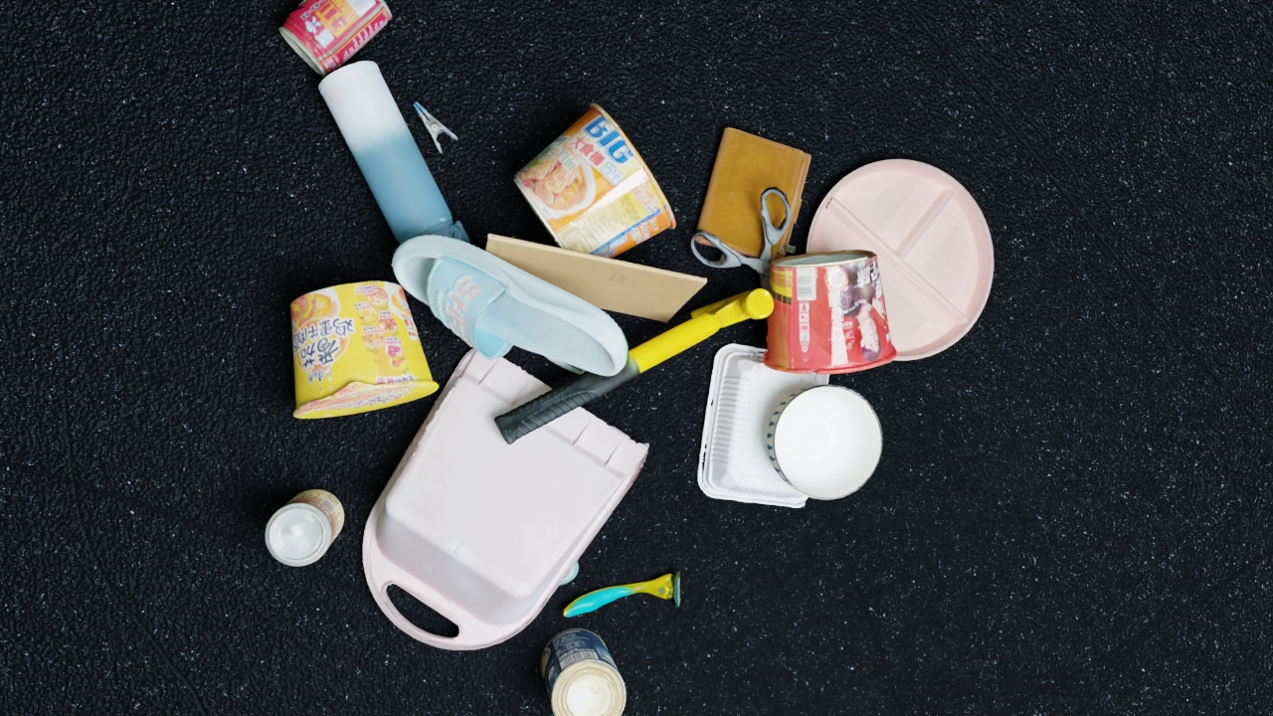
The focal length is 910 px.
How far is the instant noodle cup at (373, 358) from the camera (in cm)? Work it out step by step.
Opposite edges: (294, 384), (438, 384)
Real span: about 14.0 cm
Span in the image = 438 - 294 = 144 px
Depth = focal length * real span / span in the image = 910 * 14.0 / 144 = 88.5 cm
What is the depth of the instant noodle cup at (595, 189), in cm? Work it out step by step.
Opposite edges: (590, 106), (674, 227)
Real span: about 15.1 cm
Span in the image = sqrt((674 - 590)^2 + (227 - 106)^2) = 147 px
Depth = focal length * real span / span in the image = 910 * 15.1 / 147 = 93.5 cm
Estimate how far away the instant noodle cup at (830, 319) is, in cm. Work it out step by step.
Opposite edges: (765, 353), (896, 353)
Real span: about 13.6 cm
Span in the image = 896 - 765 = 131 px
Depth = focal length * real span / span in the image = 910 * 13.6 / 131 = 94.5 cm
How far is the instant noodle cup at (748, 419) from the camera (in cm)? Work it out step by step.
Opposite edges: (761, 348), (735, 501)
Real span: about 17.2 cm
Span in the image = sqrt((761 - 735)^2 + (501 - 348)^2) = 155 px
Depth = focal length * real span / span in the image = 910 * 17.2 / 155 = 101.0 cm
